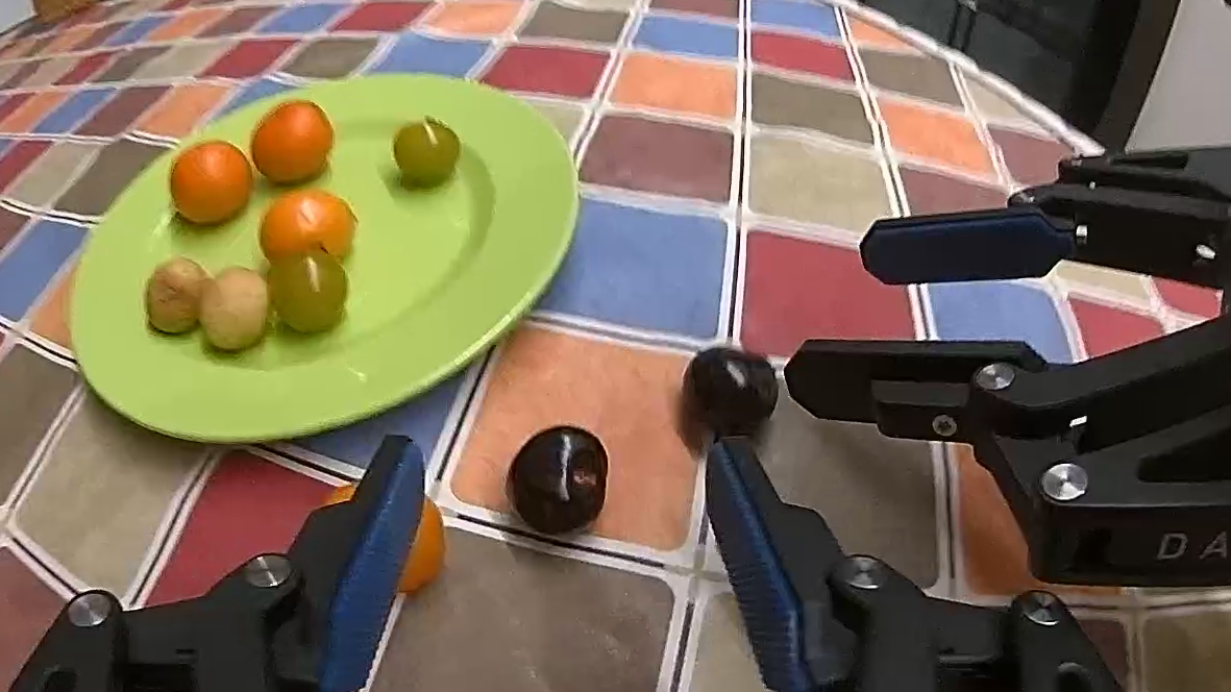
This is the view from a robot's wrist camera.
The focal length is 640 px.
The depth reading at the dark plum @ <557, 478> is 15.7 centimeters.
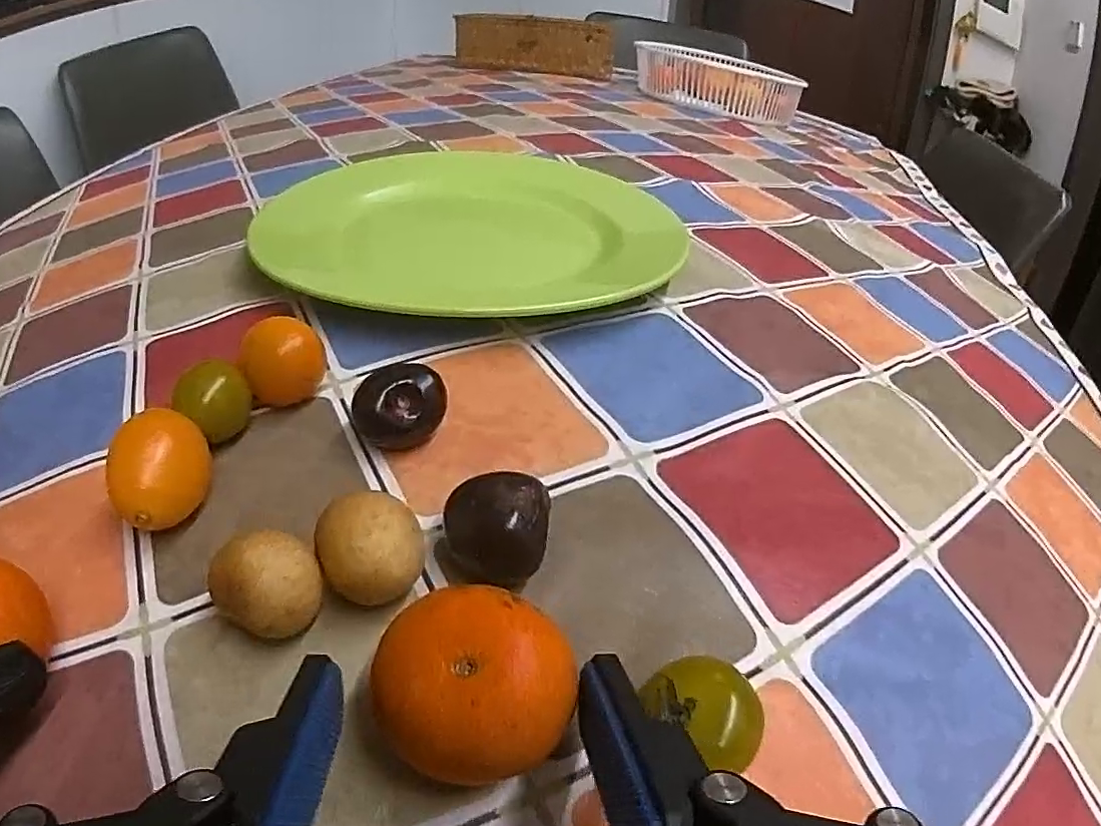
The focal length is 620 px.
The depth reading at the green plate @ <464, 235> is 29.8 centimeters.
